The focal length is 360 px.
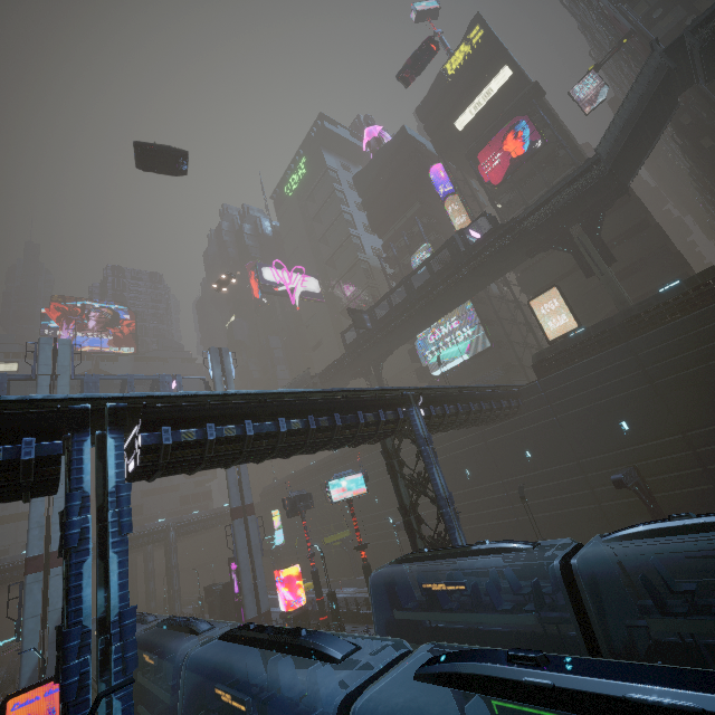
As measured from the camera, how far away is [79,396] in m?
9.60

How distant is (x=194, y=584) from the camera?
79812 mm

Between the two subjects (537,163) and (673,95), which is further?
(537,163)

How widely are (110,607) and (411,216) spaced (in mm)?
52617

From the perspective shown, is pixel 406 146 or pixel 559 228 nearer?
pixel 559 228

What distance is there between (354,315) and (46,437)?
1253 inches

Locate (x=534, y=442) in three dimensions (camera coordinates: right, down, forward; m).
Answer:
(13.24, 6.39, 26.73)

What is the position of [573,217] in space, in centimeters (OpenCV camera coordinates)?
(1732, -1123, 2864)

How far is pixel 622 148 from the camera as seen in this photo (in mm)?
24234

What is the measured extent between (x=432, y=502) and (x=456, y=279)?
21934 millimetres

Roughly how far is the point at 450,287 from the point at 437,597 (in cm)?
2680

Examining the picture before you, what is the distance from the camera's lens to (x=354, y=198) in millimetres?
75375

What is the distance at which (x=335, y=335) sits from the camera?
7006 centimetres

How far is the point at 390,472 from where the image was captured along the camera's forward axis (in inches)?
768

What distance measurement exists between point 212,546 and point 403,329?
6514cm

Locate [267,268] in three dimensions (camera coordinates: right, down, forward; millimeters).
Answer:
(-16933, -16723, 67312)

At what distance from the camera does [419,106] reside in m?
50.3

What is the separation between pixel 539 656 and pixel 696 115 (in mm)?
45704

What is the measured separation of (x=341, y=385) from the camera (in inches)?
2040

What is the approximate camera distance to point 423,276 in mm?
39500

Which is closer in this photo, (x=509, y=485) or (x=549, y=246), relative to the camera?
(x=509, y=485)

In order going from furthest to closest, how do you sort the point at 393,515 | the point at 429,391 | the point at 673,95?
the point at 393,515 > the point at 673,95 > the point at 429,391

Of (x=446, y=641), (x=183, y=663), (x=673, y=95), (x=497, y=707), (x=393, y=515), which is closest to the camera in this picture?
(x=497, y=707)
